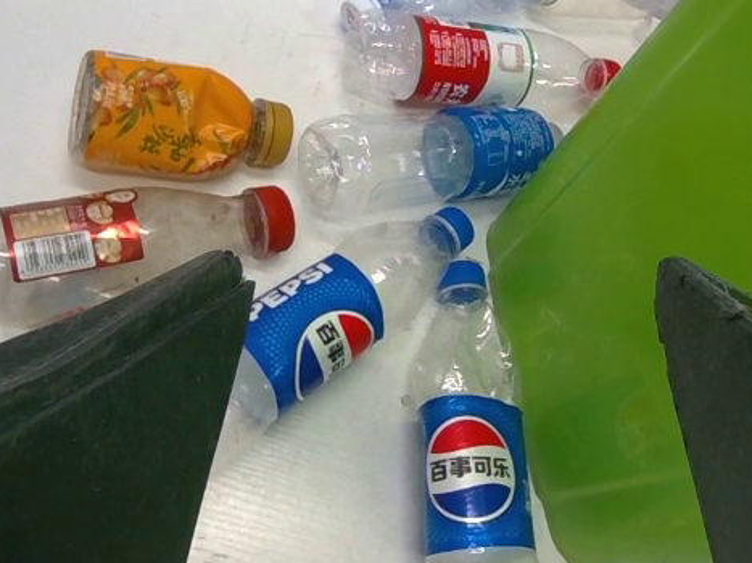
Could you check which is nearer to the camera, the slanting bottle at pixel [79, 248] or the orange bottle at pixel [169, 119]? Answer in a sentence.
Of the orange bottle at pixel [169, 119] and the slanting bottle at pixel [79, 248], the one nearer the lens is the slanting bottle.
Looking at the orange bottle at pixel [169, 119], how wide is it (centimeters)? Answer in a sentence.
The real-world width of the orange bottle at pixel [169, 119] is close to 6.2 cm.
What's the physical length of the orange bottle at pixel [169, 119] (centimeters)? Answer in a sentence.
The longest visible dimension of the orange bottle at pixel [169, 119] is 11.7 cm.
How much distance separates the camera from the Pepsi bottle at pixel [477, 502] (centimeters)? Answer in a sentence.
The camera is separated from the Pepsi bottle at pixel [477, 502] by 34.8 cm.
